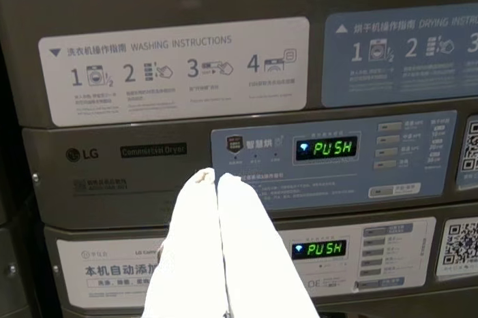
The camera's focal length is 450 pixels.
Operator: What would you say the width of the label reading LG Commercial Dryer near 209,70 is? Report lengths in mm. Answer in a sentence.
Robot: Measured across, the label reading LG Commercial Dryer near 209,70 comes to 94 mm.
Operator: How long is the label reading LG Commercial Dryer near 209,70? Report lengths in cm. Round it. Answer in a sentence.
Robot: Physically, the label reading LG Commercial Dryer near 209,70 is about 29 cm in length.
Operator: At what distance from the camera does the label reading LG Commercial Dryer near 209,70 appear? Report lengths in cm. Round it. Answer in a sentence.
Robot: In this image, the depth of the label reading LG Commercial Dryer near 209,70 is roughly 48 cm.
